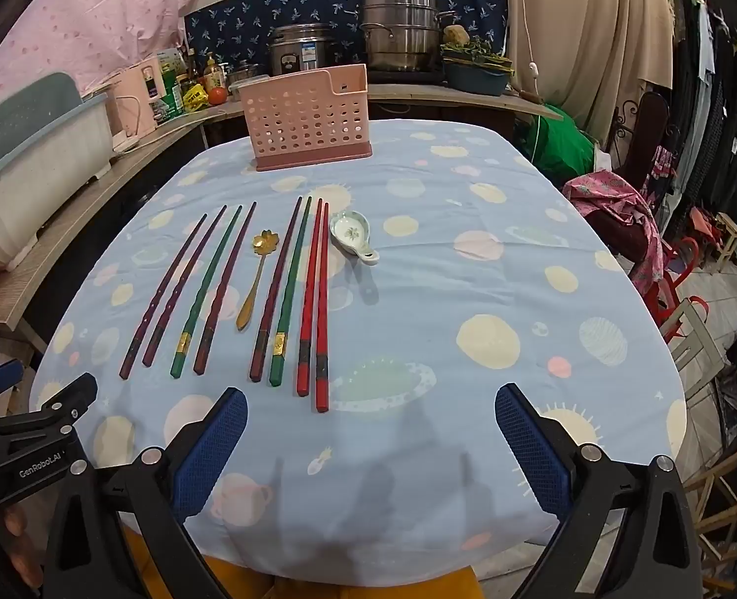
Question: Pick the nearer of pixel (571, 458) and pixel (222, 450).
Answer: pixel (571, 458)

Question: What is the distance between the camera and pixel (346, 112)? (Unit: m)
Answer: approx. 0.380 m

Question: Distance of pixel (135, 157) from the lens? (Unit: m)
Answer: approx. 0.456 m

Question: What's farther from the viewpoint: pixel (426, 110) or pixel (304, 474)?
Answer: pixel (426, 110)

